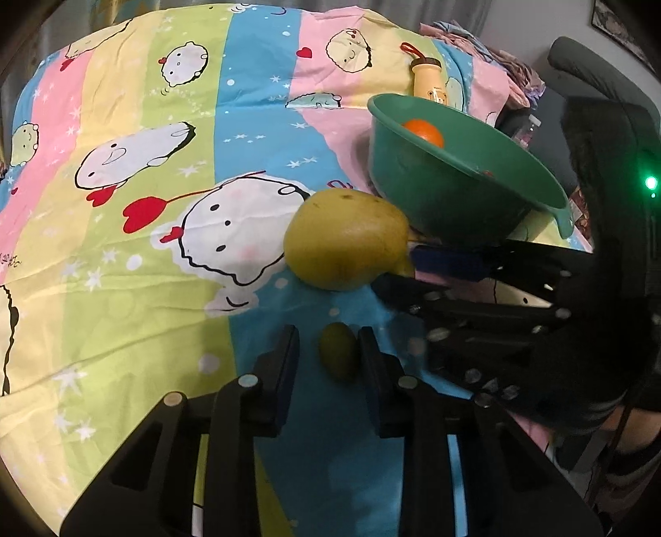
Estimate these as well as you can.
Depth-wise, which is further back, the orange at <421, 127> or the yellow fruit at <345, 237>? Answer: orange
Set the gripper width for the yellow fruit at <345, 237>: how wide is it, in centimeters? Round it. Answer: 6
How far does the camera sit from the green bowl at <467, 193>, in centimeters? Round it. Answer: 13
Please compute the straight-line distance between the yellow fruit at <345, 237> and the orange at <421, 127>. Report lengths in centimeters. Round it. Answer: 18
